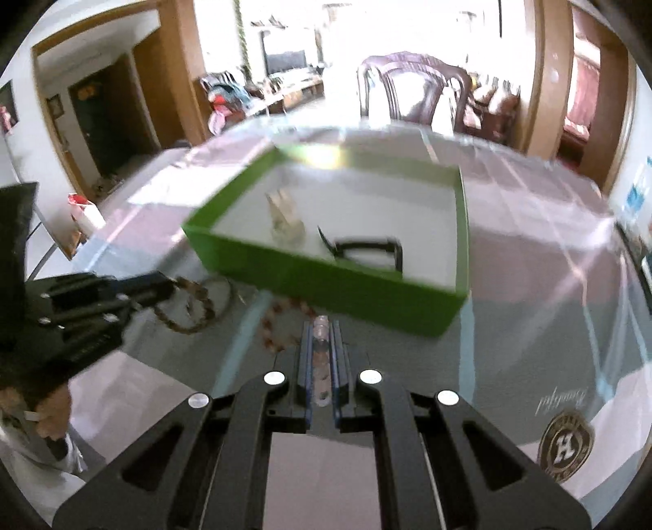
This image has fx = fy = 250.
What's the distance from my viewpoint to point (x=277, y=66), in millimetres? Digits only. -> 3234
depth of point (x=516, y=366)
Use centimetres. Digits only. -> 17.1
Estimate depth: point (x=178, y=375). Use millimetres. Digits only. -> 197
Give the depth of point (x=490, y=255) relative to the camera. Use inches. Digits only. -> 10.4
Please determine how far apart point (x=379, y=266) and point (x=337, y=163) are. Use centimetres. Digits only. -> 16.7
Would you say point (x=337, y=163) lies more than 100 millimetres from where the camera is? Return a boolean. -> True
